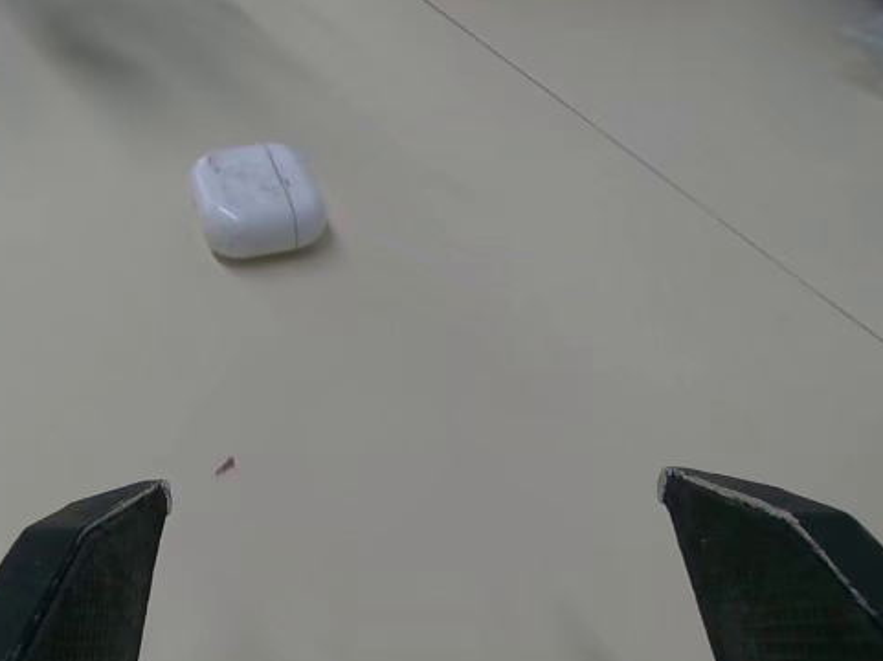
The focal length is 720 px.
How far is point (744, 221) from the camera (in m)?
0.280
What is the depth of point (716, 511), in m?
0.088
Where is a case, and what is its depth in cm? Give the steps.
Position in the image: (257, 201)
Opposite edges: (199, 214), (316, 185)
Size in pixels = sqrt((316 - 199)^2 + (214 - 185)^2) = 121 px
Physical size: about 4.3 cm
Depth = focal length * physical size / size in pixels = 720 * 4.3 / 121 = 25.6 cm
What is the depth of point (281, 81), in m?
0.318
